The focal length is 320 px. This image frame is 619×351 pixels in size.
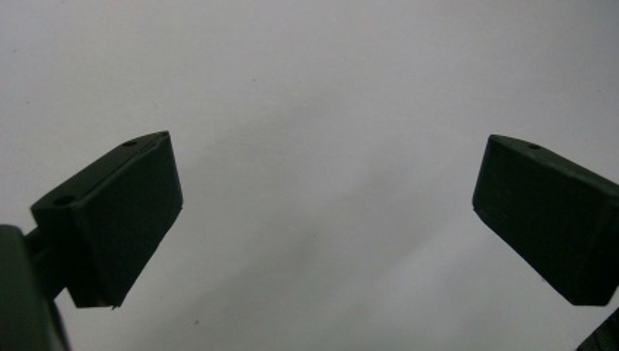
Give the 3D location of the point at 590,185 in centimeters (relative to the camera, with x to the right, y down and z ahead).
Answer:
(5.5, 0.2, 6.1)

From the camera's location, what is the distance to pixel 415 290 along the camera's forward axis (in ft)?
0.475

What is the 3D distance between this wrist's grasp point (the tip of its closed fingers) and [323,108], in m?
0.090

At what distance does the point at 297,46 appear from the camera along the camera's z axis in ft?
0.699

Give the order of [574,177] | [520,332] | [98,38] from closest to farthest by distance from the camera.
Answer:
[574,177] < [520,332] < [98,38]

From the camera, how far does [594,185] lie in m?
0.061

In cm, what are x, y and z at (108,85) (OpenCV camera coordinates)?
(-12.7, -5.7, 19.8)

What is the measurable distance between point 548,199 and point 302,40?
0.605 feet

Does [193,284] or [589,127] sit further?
[589,127]

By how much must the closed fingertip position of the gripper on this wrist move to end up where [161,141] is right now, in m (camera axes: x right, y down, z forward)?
(-0.044, -0.004, -0.025)

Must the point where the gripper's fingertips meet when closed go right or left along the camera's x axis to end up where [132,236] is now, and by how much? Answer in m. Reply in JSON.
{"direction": "left", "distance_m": 0.045}

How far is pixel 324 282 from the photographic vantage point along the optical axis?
0.146 metres

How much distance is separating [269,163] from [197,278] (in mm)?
68

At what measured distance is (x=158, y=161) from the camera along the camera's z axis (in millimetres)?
82

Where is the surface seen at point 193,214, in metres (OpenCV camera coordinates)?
(-0.059, 0.020, 0.161)

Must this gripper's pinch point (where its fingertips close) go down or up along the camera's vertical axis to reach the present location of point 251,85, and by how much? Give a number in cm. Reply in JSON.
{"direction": "up", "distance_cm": 5.2}

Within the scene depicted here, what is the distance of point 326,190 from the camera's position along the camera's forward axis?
6.57 inches

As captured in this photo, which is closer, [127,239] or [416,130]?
[127,239]

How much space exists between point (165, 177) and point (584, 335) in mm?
180

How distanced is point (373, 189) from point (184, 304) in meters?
0.106

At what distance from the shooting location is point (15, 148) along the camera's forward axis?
0.178 metres

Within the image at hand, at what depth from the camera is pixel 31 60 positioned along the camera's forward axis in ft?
0.680

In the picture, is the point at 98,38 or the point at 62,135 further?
the point at 98,38

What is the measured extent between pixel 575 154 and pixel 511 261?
0.079m

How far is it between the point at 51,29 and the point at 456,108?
0.278 metres

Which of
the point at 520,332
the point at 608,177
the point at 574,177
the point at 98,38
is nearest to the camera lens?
the point at 574,177

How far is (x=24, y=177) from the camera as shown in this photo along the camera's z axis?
170mm
